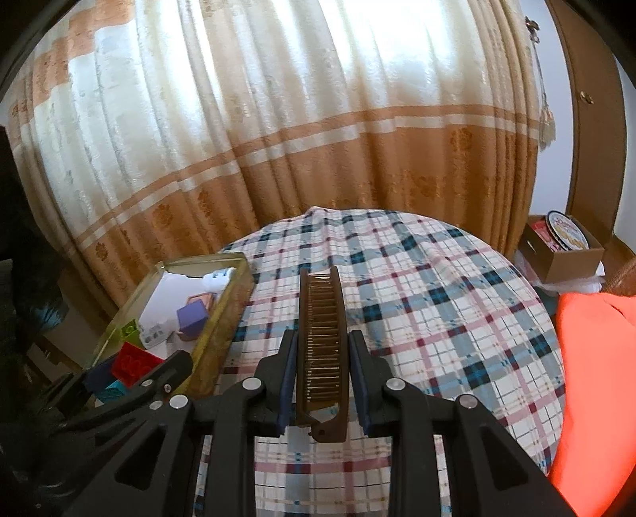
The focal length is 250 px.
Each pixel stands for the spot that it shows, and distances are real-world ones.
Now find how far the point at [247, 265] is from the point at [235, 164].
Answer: It's about 14.5 inches.
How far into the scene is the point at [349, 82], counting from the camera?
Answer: Maybe 17.9 inches.
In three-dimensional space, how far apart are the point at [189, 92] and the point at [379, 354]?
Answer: It's about 28.4 inches.
